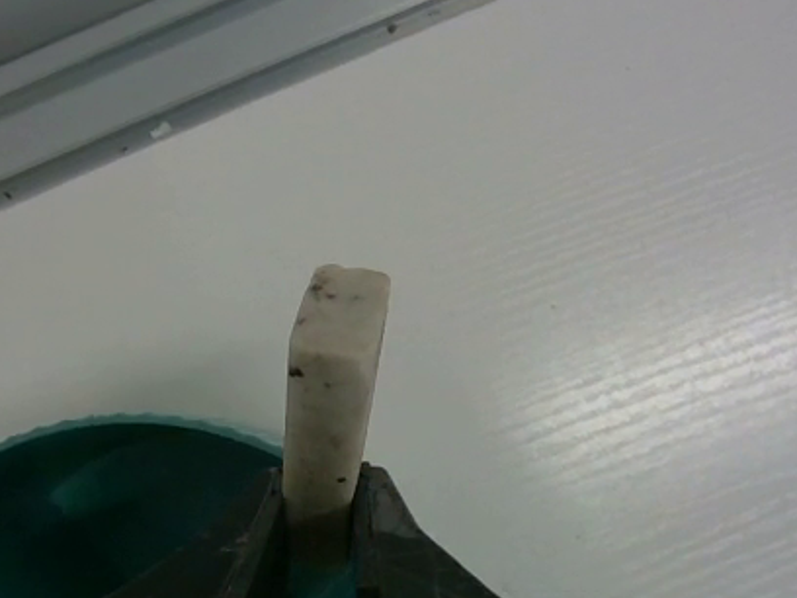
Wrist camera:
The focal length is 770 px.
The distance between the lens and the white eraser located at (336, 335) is 0.10 m.
